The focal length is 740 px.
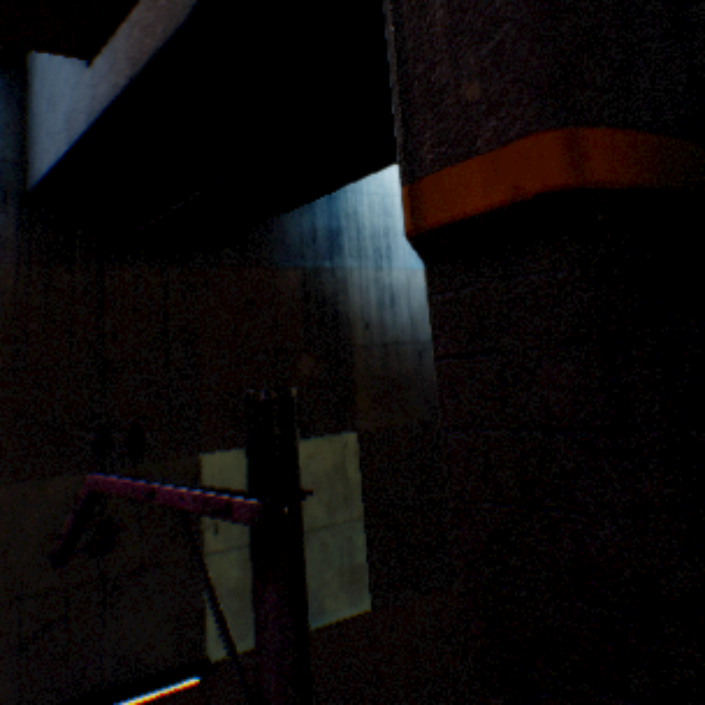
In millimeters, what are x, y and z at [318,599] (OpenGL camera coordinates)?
(-506, -3975, -13479)

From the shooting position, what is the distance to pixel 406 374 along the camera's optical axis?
48.7 feet

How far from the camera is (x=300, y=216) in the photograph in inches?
539

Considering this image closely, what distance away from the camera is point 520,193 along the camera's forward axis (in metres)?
3.74

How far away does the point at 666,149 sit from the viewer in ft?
12.7

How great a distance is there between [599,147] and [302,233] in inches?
410

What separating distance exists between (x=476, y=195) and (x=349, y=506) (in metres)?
10.5

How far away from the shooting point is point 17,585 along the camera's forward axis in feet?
36.0

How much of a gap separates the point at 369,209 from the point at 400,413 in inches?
158

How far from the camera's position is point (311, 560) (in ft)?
44.1

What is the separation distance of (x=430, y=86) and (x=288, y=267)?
9.38 metres

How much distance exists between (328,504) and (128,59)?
866cm

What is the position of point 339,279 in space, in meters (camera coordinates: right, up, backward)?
(-0.22, 1.43, -14.10)

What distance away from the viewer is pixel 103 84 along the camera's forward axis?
314 inches

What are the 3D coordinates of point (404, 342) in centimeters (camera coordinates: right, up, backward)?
(106, 27, -1486)

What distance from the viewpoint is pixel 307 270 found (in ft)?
45.0

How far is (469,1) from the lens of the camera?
12.9 ft
